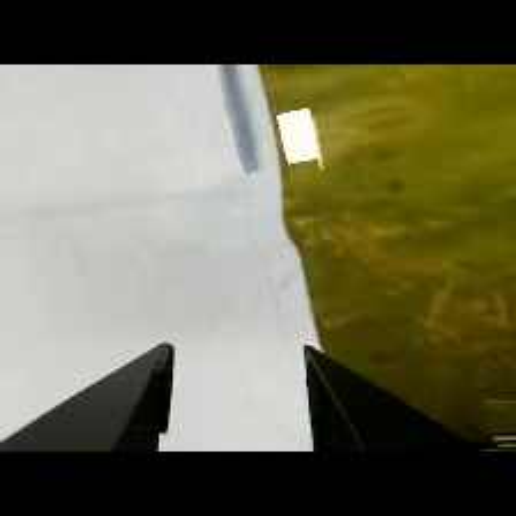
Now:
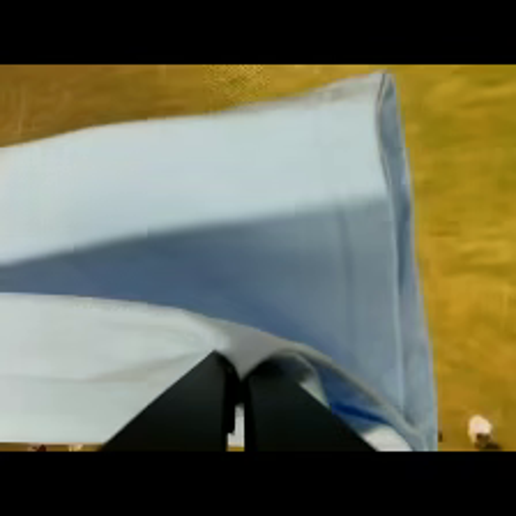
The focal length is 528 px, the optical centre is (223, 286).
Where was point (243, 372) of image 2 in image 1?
on the gripper
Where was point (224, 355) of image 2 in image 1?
on the gripper
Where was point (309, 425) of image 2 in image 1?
on the gripper
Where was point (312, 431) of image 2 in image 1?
on the gripper
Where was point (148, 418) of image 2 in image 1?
on the gripper
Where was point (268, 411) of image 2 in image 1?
on the gripper
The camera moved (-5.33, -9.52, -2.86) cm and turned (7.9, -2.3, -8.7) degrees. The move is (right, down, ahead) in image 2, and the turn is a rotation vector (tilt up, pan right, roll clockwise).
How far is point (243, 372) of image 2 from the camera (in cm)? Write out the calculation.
Same point in image 1: it moves with the camera, so can't triangulate
Depth ≈ 14.9 cm
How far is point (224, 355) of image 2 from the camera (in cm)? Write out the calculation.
Same point in image 1: it moves with the camera, so can't triangulate
Depth ≈ 15.3 cm
